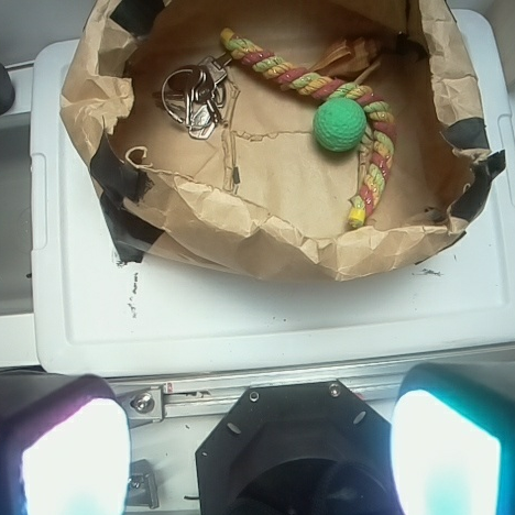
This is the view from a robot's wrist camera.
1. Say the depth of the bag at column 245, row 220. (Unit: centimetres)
Approximately 20.2 centimetres.
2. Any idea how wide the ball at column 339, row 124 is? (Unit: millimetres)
It measures about 44 millimetres.
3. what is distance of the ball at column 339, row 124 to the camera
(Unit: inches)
Around 11.4 inches.
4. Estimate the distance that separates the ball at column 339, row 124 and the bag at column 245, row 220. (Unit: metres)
They're about 0.145 metres apart.
